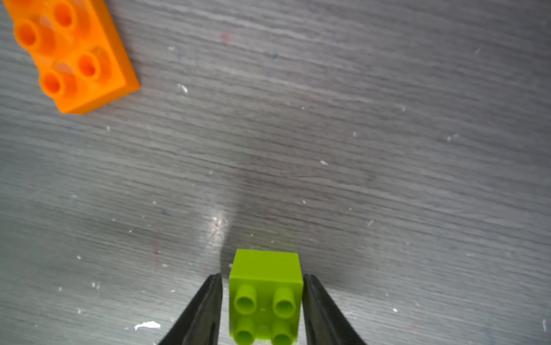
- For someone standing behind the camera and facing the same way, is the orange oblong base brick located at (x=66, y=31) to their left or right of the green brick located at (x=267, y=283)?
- Left
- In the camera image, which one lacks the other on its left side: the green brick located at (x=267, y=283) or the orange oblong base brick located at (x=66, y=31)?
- The orange oblong base brick
